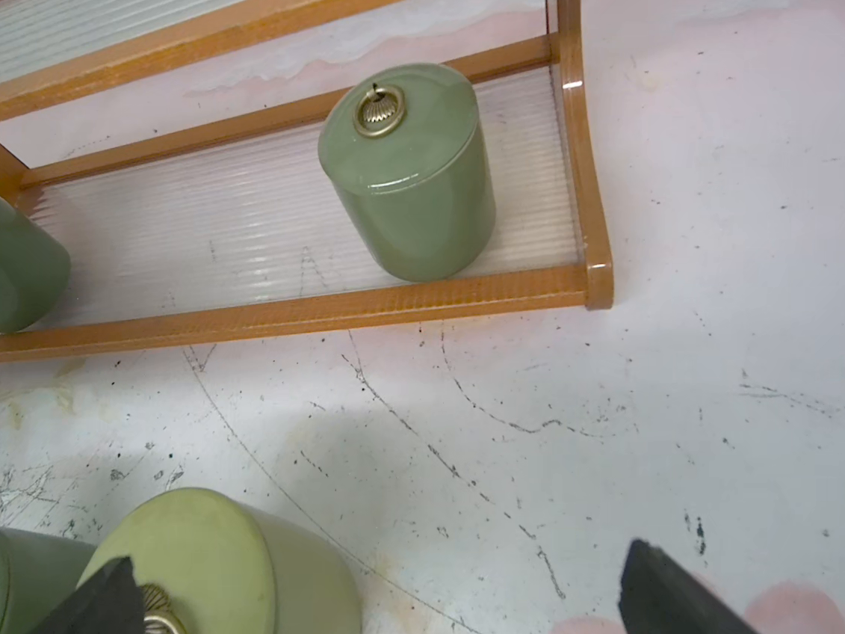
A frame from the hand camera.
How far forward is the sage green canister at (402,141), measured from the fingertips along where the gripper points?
0.150 m.
